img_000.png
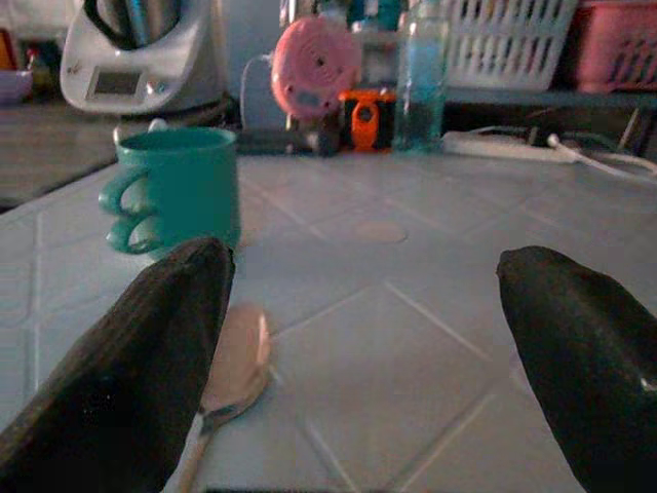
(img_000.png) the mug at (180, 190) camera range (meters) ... 0.262
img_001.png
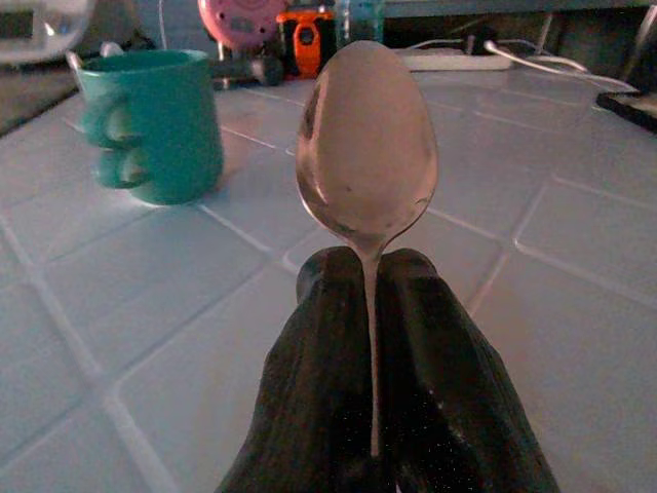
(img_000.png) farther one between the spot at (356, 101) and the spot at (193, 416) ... spot at (356, 101)
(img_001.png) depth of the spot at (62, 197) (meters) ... 0.297
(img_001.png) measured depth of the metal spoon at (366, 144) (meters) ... 0.115
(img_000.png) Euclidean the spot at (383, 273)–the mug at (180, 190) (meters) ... 0.150
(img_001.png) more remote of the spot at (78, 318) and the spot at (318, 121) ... spot at (78, 318)
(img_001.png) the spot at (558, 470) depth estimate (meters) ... 0.130
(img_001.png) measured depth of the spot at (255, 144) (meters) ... 0.365
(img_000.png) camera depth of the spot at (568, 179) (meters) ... 0.504
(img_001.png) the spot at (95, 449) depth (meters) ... 0.141
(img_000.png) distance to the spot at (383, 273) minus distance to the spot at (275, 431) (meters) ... 0.120
